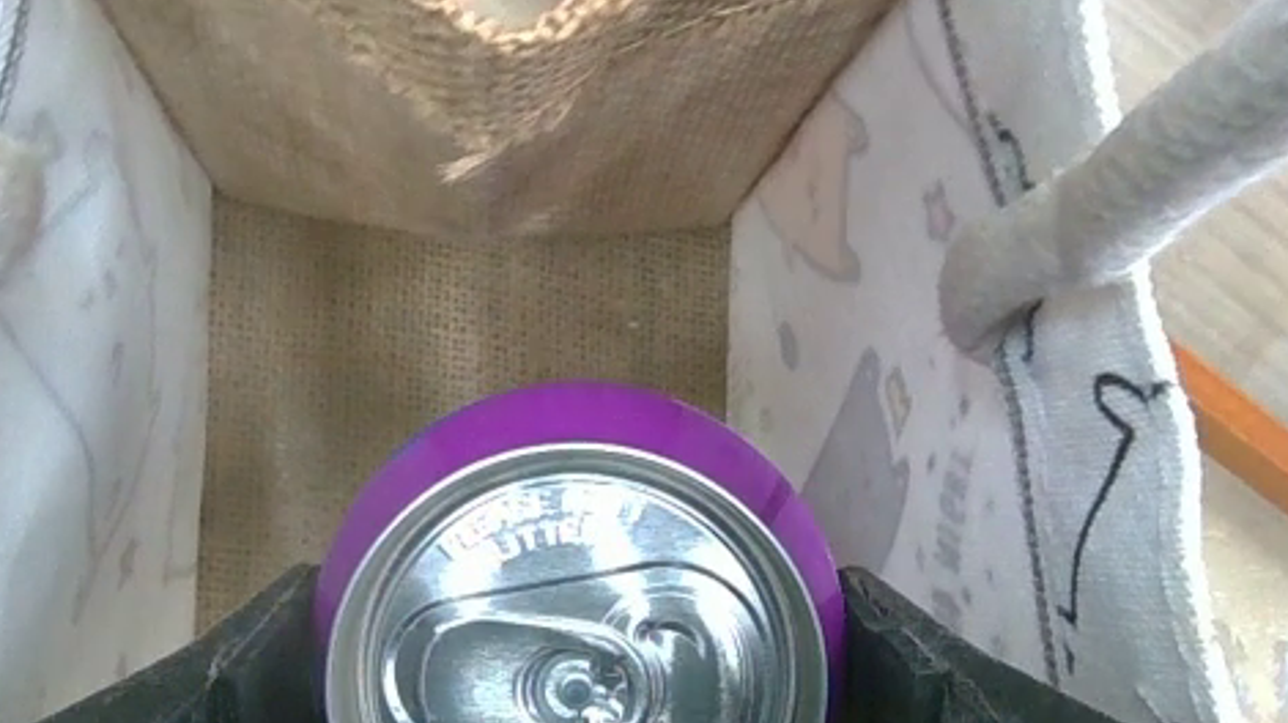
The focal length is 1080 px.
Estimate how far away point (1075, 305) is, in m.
0.112
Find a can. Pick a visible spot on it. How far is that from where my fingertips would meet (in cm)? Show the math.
Where the fingertips would meet: at (582, 589), depth ≈ 15.0 cm
Can: at (582, 590), depth ≈ 11.7 cm
Ahead = object depth − fingertip depth = 11.7 − 15.0 = -3.3 cm
Right of the fingertips ≈ 0.0 cm
Down from the fingertips ≈ -0.3 cm
Distance = √(ahead² + right² + down²) = √((-3.3)² + 0.0² + (-0.3)²) = 3.3 cm
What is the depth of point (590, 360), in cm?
24.5
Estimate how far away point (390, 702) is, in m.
0.116
